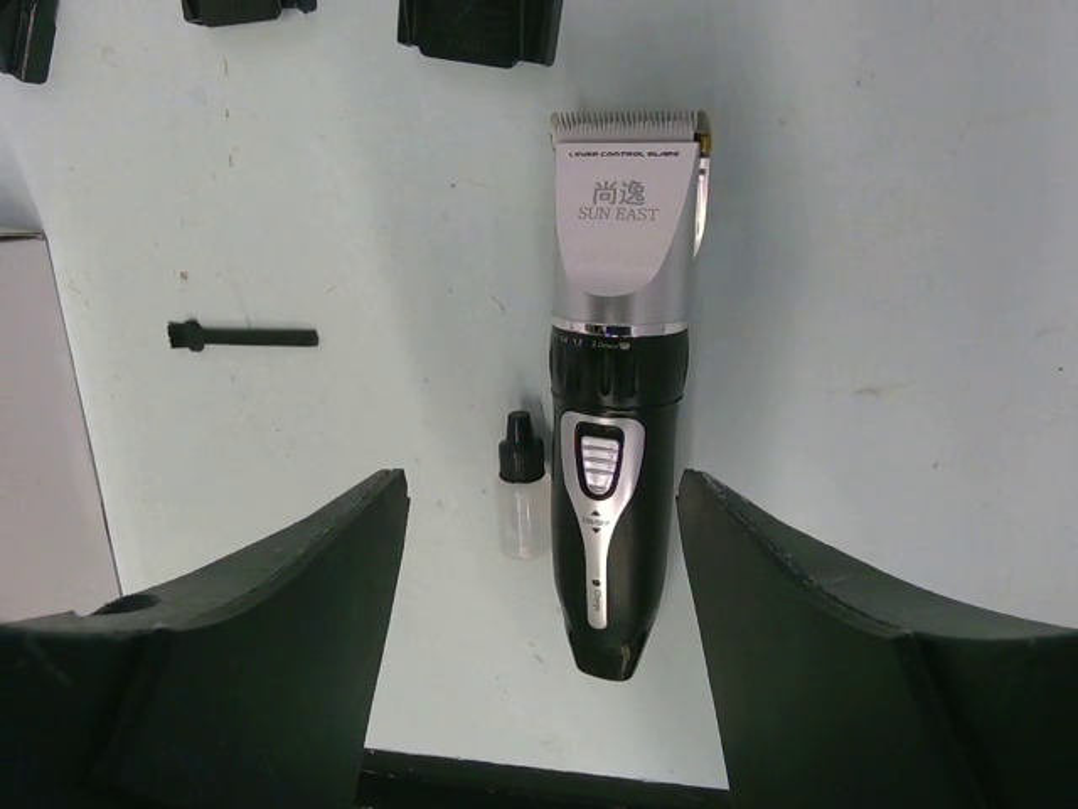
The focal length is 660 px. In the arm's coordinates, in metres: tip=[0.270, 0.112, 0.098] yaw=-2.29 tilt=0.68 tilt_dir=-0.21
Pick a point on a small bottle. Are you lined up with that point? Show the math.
Small bottle: at (522, 487)
Spot straight below the gripper: (596, 428)
Error right in the picture ≈ -0.035 m
Error up in the picture ≈ -0.035 m
Picture right, in the arm's axes = (cos(yaw), sin(yaw)) = (cos(-2.29), sin(-2.29)) = (-0.659, -0.752)
Picture up, in the arm's axes = (-sin(yaw), cos(yaw)) = (0.752, -0.659)
Move = error right × picture right + error up × picture up = -0.035 × (-0.659, -0.752) + (-0.035) × (0.752, -0.659) = (-0.003, 0.049) m
New position = tip + move = (0.270, 0.112) + (-0.003, 0.049) = (0.267, 0.161) m
Distance to move = √((-0.003)² + 0.049²) = 0.049 m
Lined up (within 0.02 m)? 0.049 ≥ 0.02, so no
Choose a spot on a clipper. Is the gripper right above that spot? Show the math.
Clipper: at (630, 169)
Spot straight below the gripper: (596, 428)
Error right in the picture ≈ 0.005 m
Error up in the picture ≈ 0.069 m
Picture right, in the arm's axes = (cos(yaw), sin(yaw)) = (cos(-2.29), sin(-2.29)) = (-0.659, -0.752)
Picture up, in the arm's axes = (-sin(yaw), cos(yaw)) = (0.752, -0.659)
Move = error right × picture right + error up × picture up = 0.005 × (-0.659, -0.752) + 0.069 × (0.752, -0.659) = (0.049, -0.049) m
New position = tip + move = (0.270, 0.112) + (0.049, -0.049) = (0.319, 0.063) m
Distance to move = √(0.049² + (-0.049)²) = 0.069 m
Lined up (within 0.02 m)? 0.069 ≥ 0.02, so no
